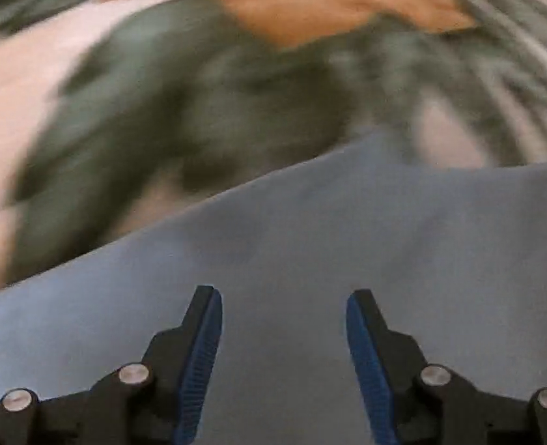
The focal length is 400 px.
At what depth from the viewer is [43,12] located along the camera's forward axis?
22.5 centimetres

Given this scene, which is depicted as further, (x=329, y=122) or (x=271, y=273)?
(x=329, y=122)

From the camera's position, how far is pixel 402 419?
0.072 metres

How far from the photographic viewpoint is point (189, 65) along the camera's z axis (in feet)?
0.701

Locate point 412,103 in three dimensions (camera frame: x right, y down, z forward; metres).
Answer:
(0.087, -0.074, 0.231)

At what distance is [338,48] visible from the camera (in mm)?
243

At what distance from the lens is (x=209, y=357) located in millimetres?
101

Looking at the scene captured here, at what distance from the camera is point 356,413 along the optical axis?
0.150m

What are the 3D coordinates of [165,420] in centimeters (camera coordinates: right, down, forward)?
(-2.2, 4.1, 7.2)

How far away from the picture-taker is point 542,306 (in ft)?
0.608

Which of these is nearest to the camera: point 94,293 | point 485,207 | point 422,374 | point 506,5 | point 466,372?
point 422,374

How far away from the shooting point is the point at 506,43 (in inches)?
12.15

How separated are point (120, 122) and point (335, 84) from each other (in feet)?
0.410

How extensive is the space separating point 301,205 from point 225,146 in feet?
0.174

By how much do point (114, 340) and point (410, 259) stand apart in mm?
130

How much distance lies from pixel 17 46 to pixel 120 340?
0.203 metres

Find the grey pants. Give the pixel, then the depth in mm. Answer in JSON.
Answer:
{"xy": [297, 260], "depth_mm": 162}

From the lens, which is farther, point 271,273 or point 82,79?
point 82,79
